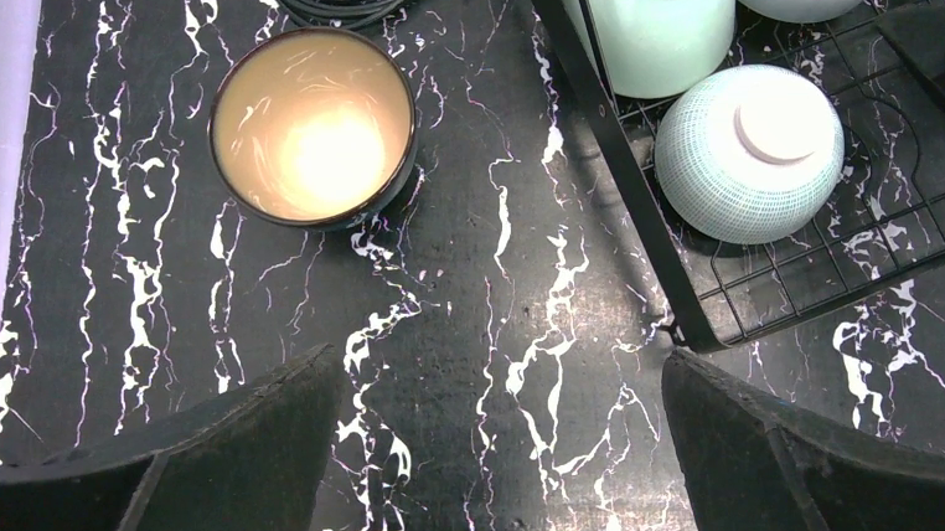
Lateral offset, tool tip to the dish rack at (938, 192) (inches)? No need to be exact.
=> Right 12 in.
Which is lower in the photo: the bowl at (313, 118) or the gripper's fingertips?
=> The gripper's fingertips.
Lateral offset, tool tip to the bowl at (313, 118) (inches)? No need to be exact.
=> Left 4 in.
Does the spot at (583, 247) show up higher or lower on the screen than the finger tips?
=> Higher.
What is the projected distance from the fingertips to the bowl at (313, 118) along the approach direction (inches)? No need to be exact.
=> About 8 in.
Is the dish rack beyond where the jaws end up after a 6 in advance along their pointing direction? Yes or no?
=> Yes.
